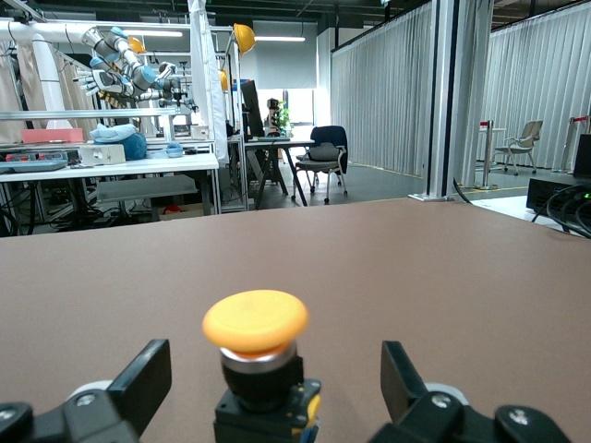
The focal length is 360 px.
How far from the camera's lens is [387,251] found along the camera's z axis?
404mm

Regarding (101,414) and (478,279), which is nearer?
(101,414)

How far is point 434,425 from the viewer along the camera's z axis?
0.093m

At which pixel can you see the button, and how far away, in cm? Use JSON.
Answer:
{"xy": [259, 355], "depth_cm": 11.2}

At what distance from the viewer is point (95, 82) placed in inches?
83.48

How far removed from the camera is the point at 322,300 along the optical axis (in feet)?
0.992

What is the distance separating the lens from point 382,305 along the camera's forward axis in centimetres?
28.9

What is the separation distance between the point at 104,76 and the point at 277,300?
2.579 metres

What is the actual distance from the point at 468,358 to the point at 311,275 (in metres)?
0.161

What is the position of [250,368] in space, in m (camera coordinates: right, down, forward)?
(-0.015, 0.045, 0.111)

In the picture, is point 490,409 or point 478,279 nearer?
point 490,409

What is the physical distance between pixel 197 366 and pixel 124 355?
54 millimetres

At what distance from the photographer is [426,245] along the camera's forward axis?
42.0cm

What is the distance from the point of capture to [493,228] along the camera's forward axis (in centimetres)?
47.2

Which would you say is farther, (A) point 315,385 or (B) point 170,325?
(B) point 170,325

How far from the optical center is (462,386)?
0.659 ft

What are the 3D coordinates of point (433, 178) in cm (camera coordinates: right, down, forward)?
(24.2, -8.4, 63.9)

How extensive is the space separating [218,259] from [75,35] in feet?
10.573
